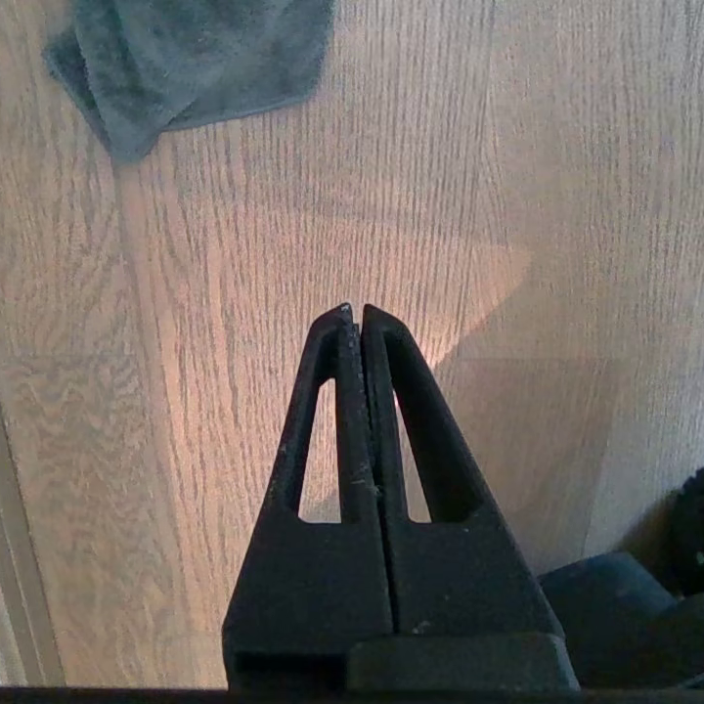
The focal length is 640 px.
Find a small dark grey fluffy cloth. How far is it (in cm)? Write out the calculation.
Position in the image: (165, 65)
Edges: (59, 80), (317, 80)
Span in the image = 317 - 59 = 258 px
True span ≈ 16.5 cm
Depth = focal length · true span / span in the image = 640 · 16.5 / 258 = 40.9 cm
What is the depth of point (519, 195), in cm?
44.5
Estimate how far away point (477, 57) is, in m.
0.408
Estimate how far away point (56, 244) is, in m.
0.456
